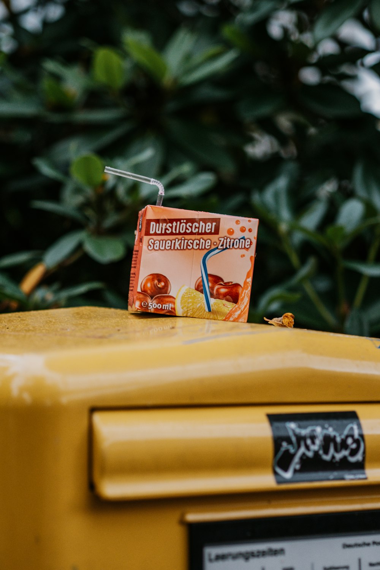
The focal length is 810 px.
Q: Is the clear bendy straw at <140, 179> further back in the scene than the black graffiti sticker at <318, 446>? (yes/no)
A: Yes
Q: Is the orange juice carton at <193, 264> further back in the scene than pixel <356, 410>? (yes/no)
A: Yes
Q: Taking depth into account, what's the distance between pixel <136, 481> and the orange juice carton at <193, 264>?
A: Approx. 21.2 cm
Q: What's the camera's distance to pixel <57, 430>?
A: Approx. 52.7 cm
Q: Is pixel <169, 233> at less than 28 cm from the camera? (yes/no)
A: No
